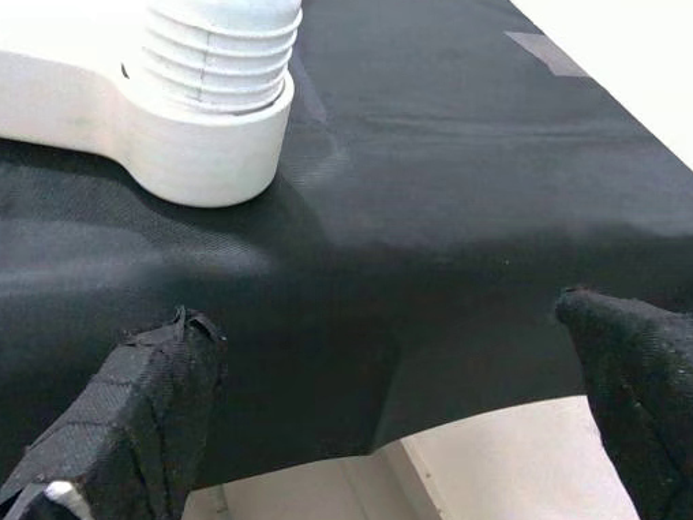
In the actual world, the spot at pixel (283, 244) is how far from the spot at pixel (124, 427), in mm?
Roughly 137 millimeters.
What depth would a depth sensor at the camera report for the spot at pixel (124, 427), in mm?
Maybe 69 millimeters.
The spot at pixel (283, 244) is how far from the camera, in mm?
Its depth is about 204 millimeters.
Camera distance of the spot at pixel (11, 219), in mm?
It's about 183 millimeters away.
